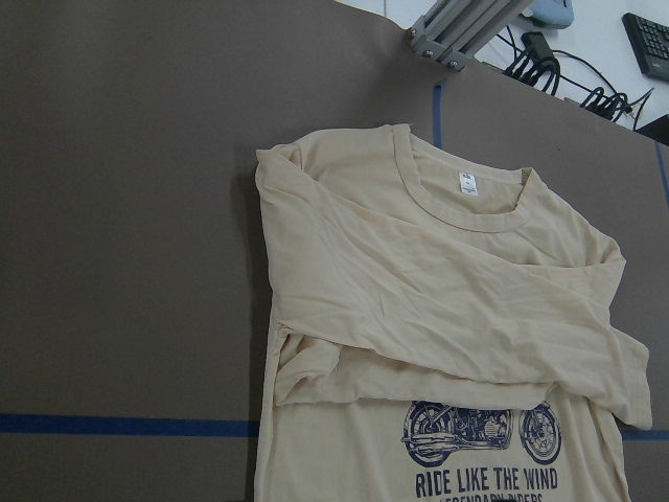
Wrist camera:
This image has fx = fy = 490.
(1) please estimate depth for the spot at [507, 97]
Use m.
Solution: About 0.567 metres.
(2) How far is the spot at [48, 73] away from the spot at [485, 104] in m?
Solution: Around 0.424 metres.
(3) Please give distance of the spot at [295, 411] from the spot at [556, 225]. Use m.
Solution: 0.365 metres or so.
